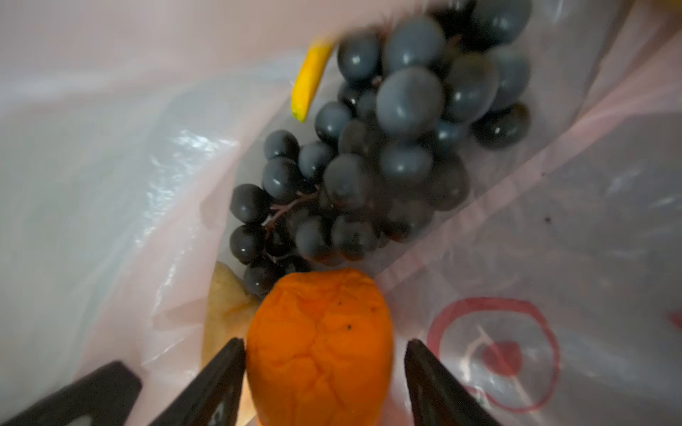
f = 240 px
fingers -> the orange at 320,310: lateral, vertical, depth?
left: 0.1 cm; up: 1.5 cm; forward: 0.5 cm
